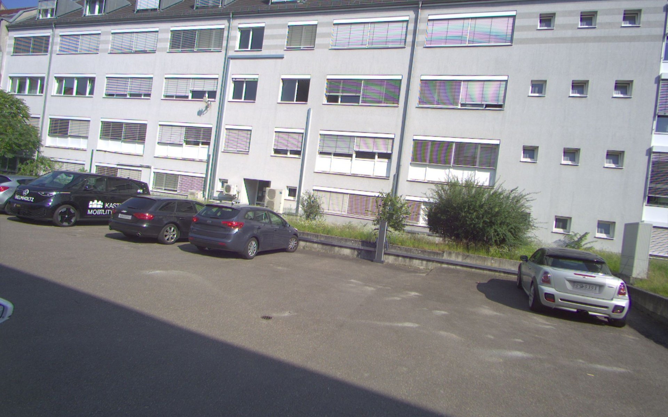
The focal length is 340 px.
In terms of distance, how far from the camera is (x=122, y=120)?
2388cm

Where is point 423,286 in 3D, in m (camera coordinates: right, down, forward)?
(2.32, 1.72, 9.01)

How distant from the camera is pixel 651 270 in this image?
31.3 feet

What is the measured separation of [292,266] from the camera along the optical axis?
939 cm

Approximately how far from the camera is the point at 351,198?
19031 mm

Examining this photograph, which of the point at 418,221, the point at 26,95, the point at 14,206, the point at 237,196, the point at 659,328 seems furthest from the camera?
the point at 26,95

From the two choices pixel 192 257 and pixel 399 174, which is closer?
pixel 192 257

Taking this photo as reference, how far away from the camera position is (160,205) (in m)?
10.5

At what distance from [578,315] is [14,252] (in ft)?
39.1

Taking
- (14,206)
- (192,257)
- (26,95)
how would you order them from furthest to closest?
(26,95) → (14,206) → (192,257)

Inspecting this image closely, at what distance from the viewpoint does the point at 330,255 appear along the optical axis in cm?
1260

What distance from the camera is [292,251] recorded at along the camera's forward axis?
39.9 feet

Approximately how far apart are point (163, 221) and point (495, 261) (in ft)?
35.2

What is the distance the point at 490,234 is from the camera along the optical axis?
11945 millimetres

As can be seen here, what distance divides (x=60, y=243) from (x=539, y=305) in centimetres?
1127

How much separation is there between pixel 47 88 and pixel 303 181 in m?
22.3

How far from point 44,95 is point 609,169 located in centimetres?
3681

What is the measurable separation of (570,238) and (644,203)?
3218 millimetres

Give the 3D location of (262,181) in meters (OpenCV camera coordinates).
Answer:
(-4.91, -2.37, 23.24)

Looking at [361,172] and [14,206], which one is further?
[361,172]

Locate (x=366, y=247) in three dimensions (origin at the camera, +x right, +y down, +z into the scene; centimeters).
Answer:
(115, 109, 1292)

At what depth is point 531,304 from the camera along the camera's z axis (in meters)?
7.66

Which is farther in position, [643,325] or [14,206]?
[14,206]
